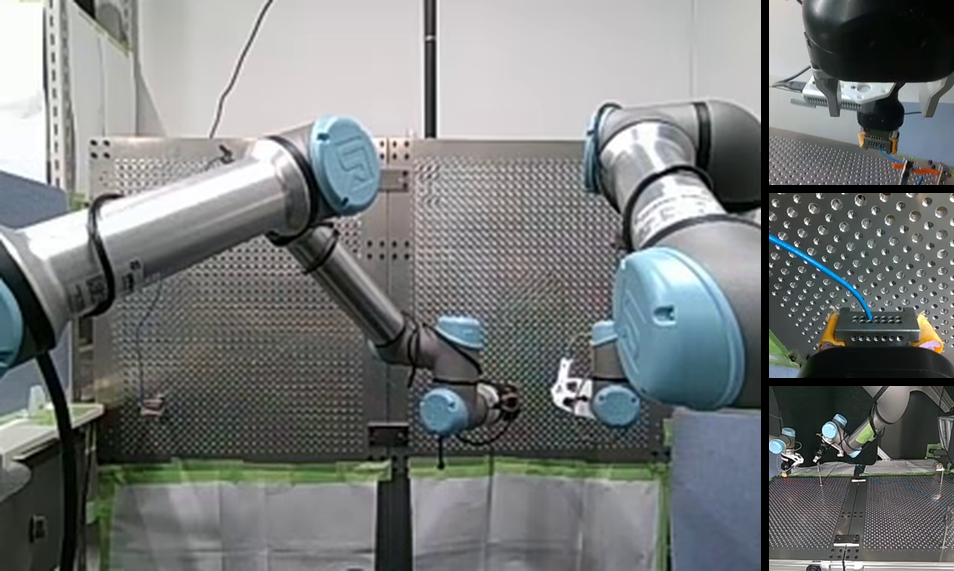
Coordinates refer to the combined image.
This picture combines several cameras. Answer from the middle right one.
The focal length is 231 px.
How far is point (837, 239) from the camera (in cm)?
21.4
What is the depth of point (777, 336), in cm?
34.6
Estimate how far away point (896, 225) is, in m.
0.195
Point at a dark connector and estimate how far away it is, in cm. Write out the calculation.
Pixel: (878, 323)
Edges: (835, 326), (918, 326)
Size in the image = 918 − 835 = 83 px
Real size ≈ 4.1 cm
Distance = focal length × real size / size in the image = 231 × 4.1 / 83 = 11.4 cm
